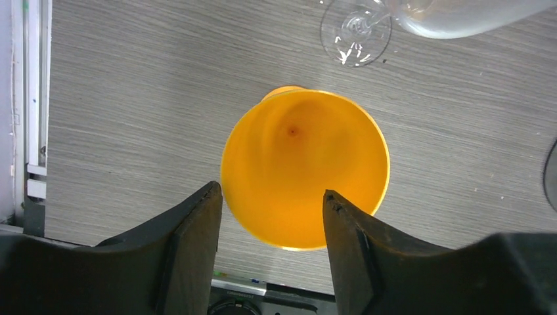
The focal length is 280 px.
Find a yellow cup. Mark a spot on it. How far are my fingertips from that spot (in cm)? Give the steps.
Where the fingertips would meet: at (272, 193), depth: about 14.9 cm
Yellow cup: at (306, 146), depth: about 22.5 cm
Forward = object depth - fingertip depth = 22.5 - 14.9 = 7.6 cm
Right of the fingertips: about 2.5 cm
Down from the fingertips: about -2.8 cm
Distance = sqrt(forward^2 + right^2 + down^2) = sqrt(7.6^2 + 2.5^2 + (-2.8)^2) = 8.5 cm
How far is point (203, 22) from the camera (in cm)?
27.1
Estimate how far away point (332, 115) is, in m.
0.189
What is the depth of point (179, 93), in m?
0.288
